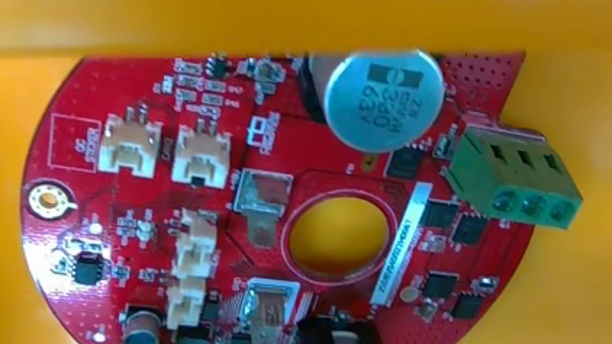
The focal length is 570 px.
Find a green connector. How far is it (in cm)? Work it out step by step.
Pixel: (492, 174)
Edge pixels: (449, 166), (577, 192)
Span in the image = sqrt((577 - 449)^2 + (192 - 166)^2) = 131 px
Physical span: about 2.0 cm
Distance from the camera = focal length * physical span / span in the image = 570 * 2.0 / 131 = 8.7 cm
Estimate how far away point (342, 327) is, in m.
0.111
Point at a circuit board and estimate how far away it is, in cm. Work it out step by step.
Pixel: (96, 248)
Edge pixels: (22, 232), (531, 229)
Span in the image = sqrt((531 - 22)^2 + (232 - 229)^2) = 509 px
Physical span: about 9.1 cm
Distance from the camera = focal length * physical span / span in the image = 570 * 9.1 / 509 = 10.2 cm
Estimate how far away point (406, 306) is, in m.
0.112
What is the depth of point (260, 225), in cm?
9.3
